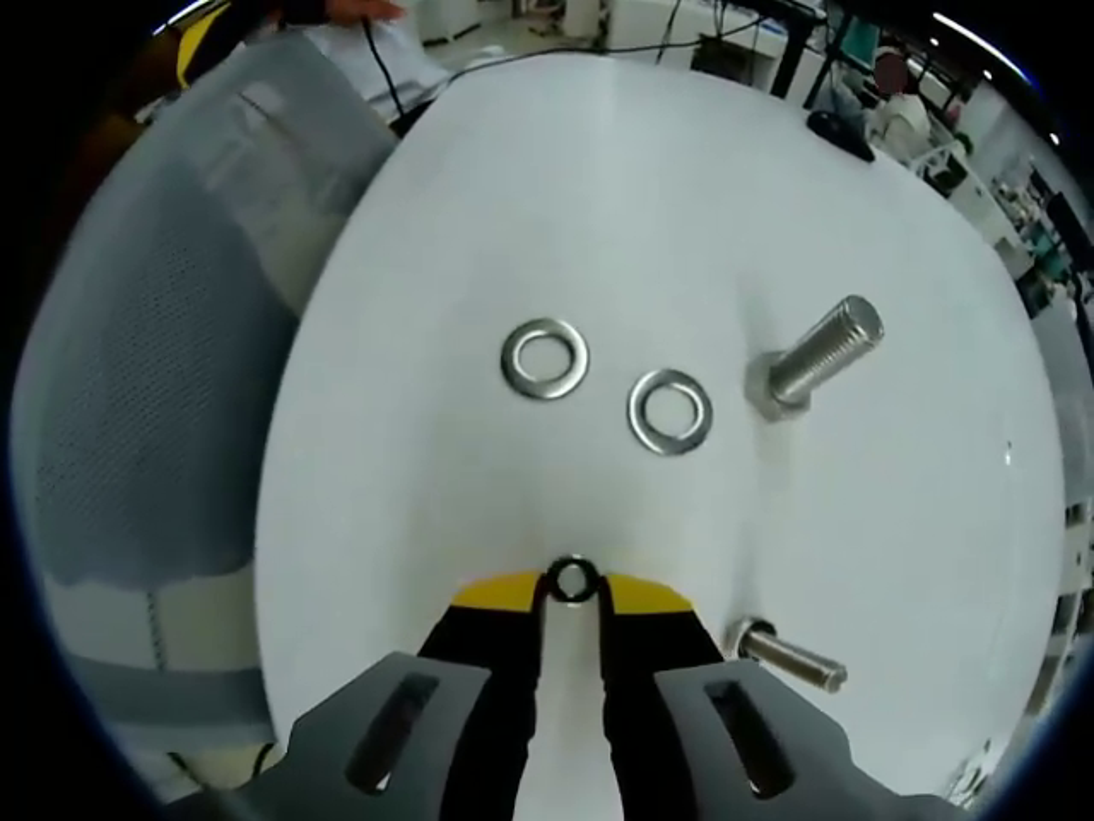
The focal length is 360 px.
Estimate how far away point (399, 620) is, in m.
0.116
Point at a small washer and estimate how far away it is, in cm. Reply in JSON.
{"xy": [541, 329], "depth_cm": 15.2}
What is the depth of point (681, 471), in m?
0.135
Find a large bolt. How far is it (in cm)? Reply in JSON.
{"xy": [783, 377], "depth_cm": 12.4}
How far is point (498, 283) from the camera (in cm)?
16.1
